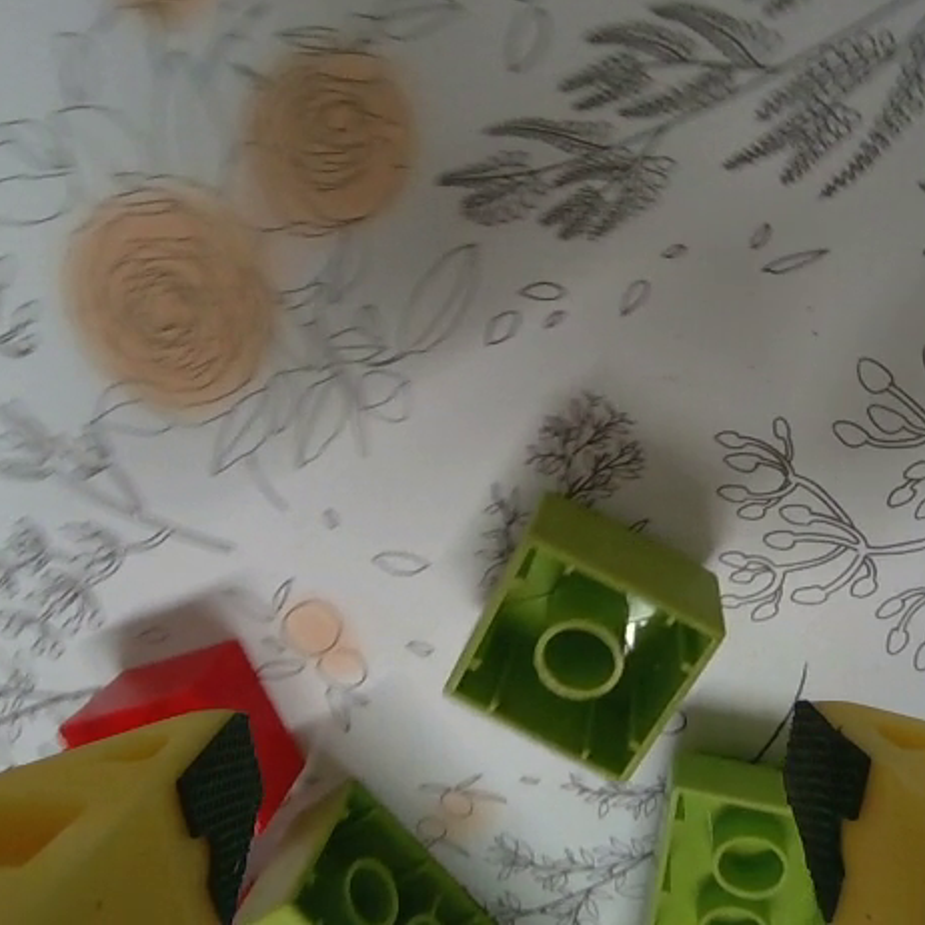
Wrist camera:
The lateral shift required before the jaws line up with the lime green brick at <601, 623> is 1.2 cm right.
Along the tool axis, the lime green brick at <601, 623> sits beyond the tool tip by 2.5 cm.
